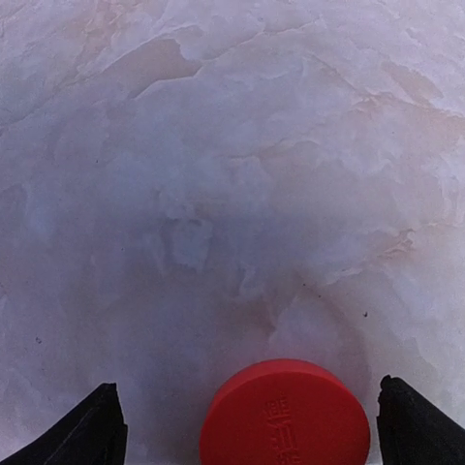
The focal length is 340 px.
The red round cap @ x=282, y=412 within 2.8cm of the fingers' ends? yes
